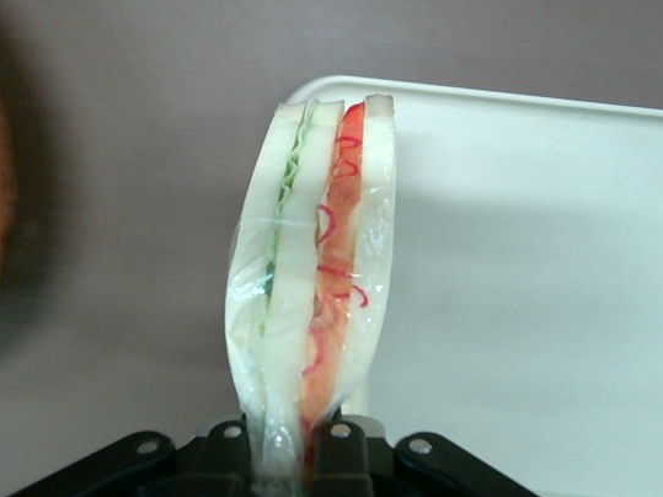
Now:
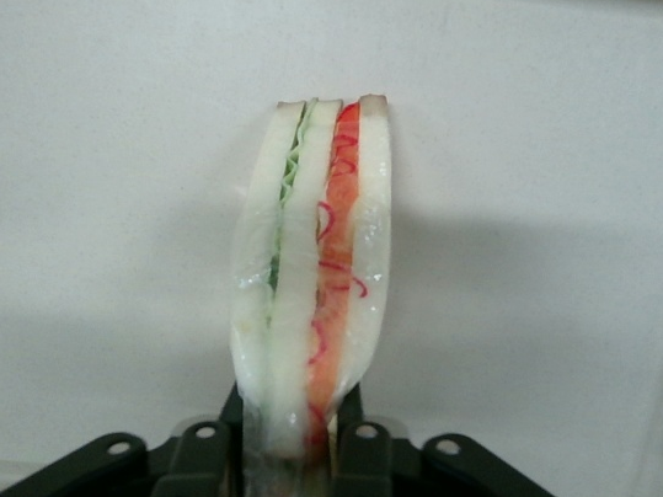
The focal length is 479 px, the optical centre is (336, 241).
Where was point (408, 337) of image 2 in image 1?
[652, 383]
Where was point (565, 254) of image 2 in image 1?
out of view
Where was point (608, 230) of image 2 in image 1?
out of view
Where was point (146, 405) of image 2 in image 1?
[442, 428]
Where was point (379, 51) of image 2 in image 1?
[660, 176]
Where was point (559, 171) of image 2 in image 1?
out of view
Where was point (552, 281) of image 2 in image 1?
out of view
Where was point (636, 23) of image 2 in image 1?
out of view
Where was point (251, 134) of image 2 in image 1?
[553, 235]
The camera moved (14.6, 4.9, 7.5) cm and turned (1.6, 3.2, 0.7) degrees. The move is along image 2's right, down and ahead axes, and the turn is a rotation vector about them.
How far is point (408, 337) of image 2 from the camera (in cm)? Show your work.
Match in image 1: (652, 383)
Lens distortion: small
Corrected for the turn = (652, 383) rotated by (-1.6, -3.2, -0.7) degrees = (619, 389)
Shift in x = 619 - 408 = 211 px
Pixels from centre = 619 - 336 = 283 px
Depth = (focal length * move right - pixels from centre * move ahead) / shift = (479 * 14.6 - 283 * 7.5) / 211 = (6993.4 - 2122.5) / 211 = 4870.9 / 211 = 23.1 cm
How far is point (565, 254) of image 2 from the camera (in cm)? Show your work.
Match in image 1: out of view, so can't triangulate
Depth ≈ 21.8 cm
